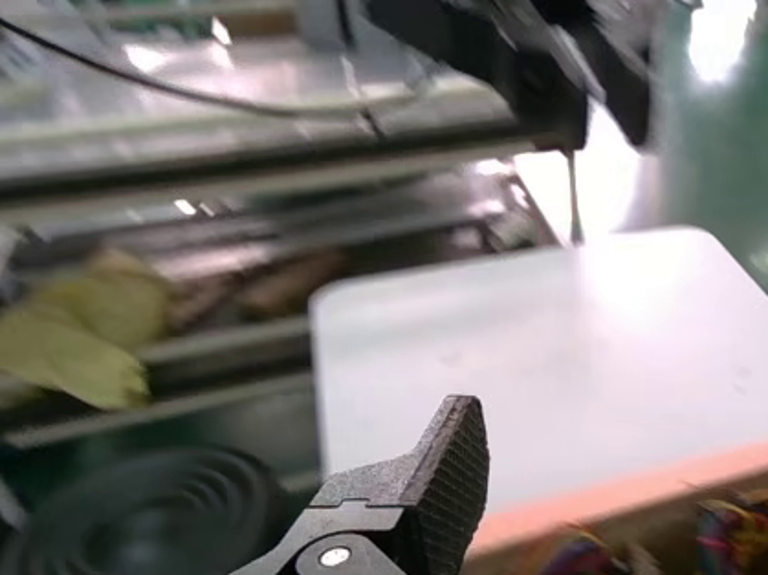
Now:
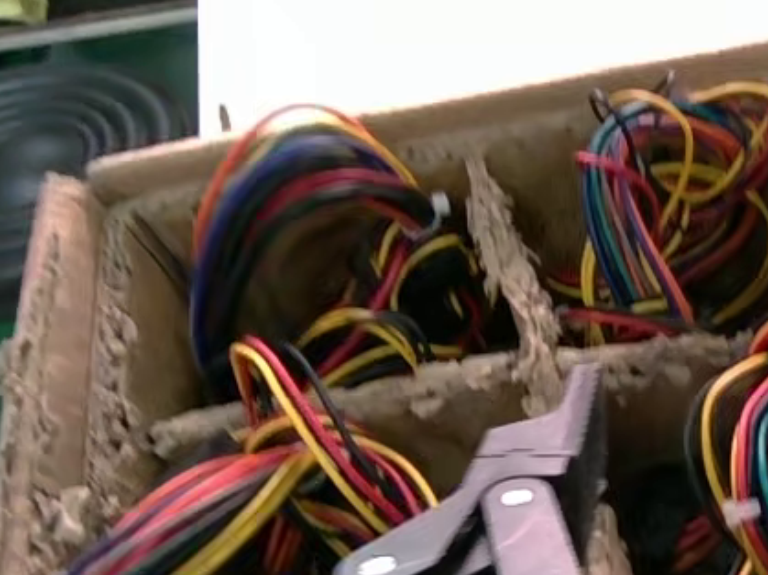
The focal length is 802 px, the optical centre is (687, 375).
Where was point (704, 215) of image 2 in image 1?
[759, 560]
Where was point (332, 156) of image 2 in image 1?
[582, 549]
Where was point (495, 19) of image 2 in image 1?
[546, 406]
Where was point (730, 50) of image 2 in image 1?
[760, 470]
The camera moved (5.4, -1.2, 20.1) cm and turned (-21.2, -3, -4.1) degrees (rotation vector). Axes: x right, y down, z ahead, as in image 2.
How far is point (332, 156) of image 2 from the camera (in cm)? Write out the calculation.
Match in image 1: (582, 549)
Lens distortion: small
Corrected for the turn = (582, 549) rotated by (21.2, 3, 4.1) degrees = (624, 242)
Disparity in x = 624 - 332 = 292 px
Pixels from centre = 624 - 687 = -63 px
Depth = (focal length · move right - pixels from centre · move ahead) / disparity = (802 · 5.4 - (-63) · 20.1) / 292 = (4330.8 - (-1266.3)) / 292 = 5597.1 / 292 = 19.2 cm
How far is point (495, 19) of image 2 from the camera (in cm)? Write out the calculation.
Match in image 1: (546, 406)
Lens distortion: small
Corrected for the turn = (546, 406) rotated by (21.2, 3, 4.1) degrees = (592, 91)
Disparity in x = 592 - 495 = 97 px
Pixels from centre = 592 - 687 = -95 px
Depth = (focal length · move right - pixels from centre · move ahead) / disparity = (802 · 5.4 - (-95) · 20.1) / 97 = (4330.8 - (-1909.5)) / 97 = 6240.3 / 97 = 64.3 cm
